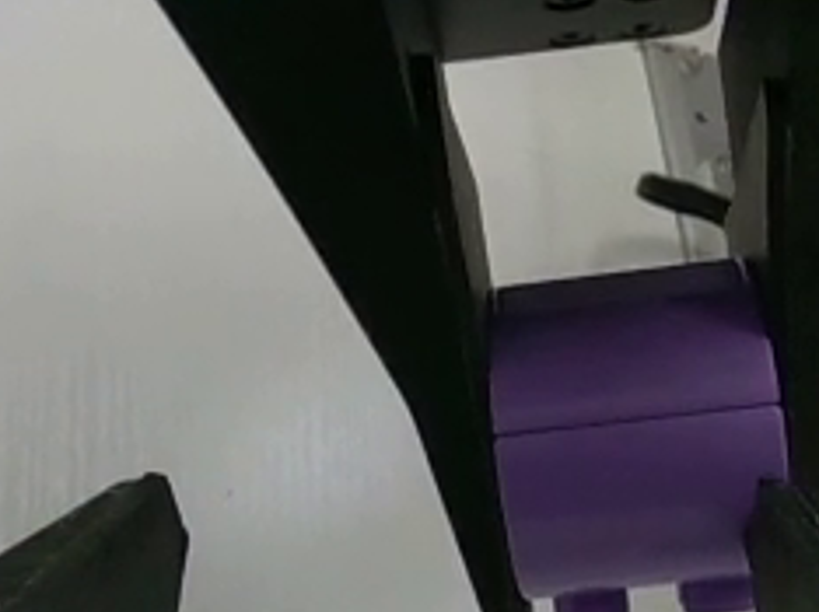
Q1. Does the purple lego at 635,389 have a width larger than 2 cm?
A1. yes

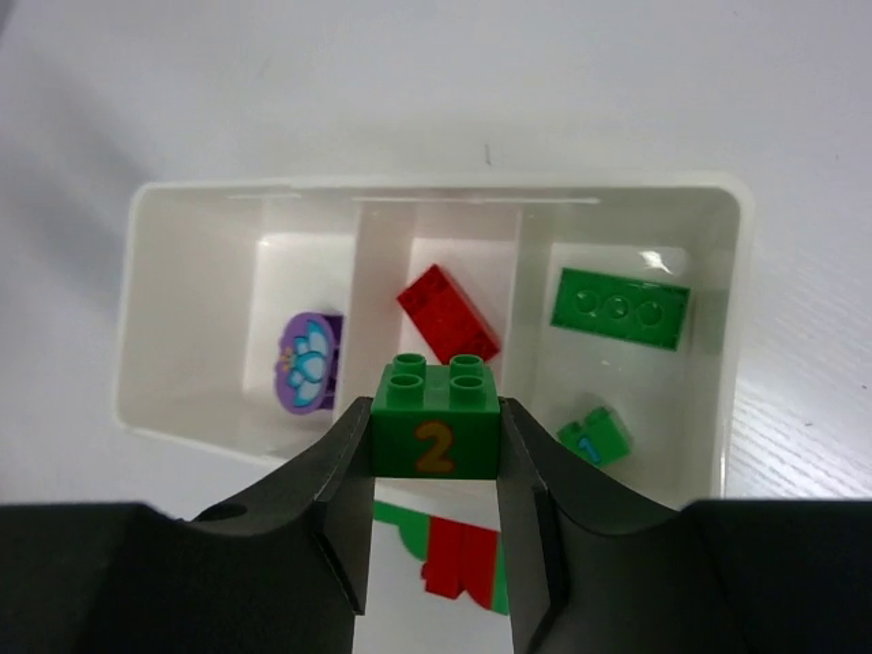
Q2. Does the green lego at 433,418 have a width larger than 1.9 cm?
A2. yes

